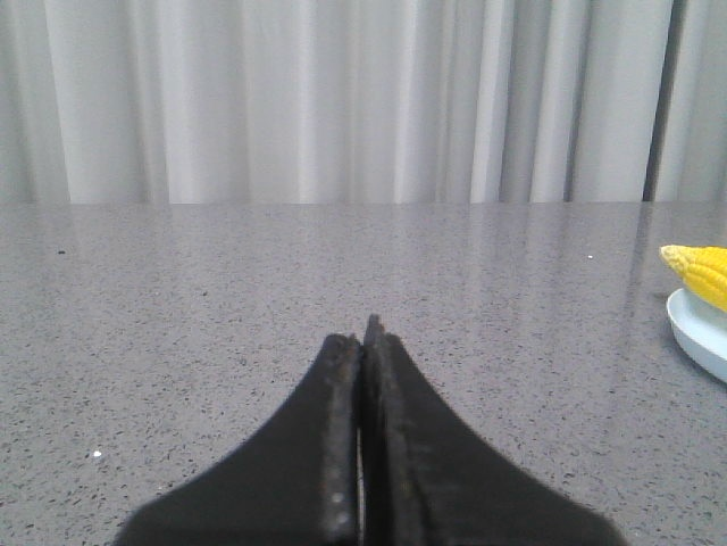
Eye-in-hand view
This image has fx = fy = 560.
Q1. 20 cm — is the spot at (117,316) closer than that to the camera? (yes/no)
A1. no

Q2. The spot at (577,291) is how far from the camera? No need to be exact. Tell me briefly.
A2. Looks like 46 cm.

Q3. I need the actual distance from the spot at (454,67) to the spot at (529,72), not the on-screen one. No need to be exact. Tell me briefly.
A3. Somewhere around 10 cm.

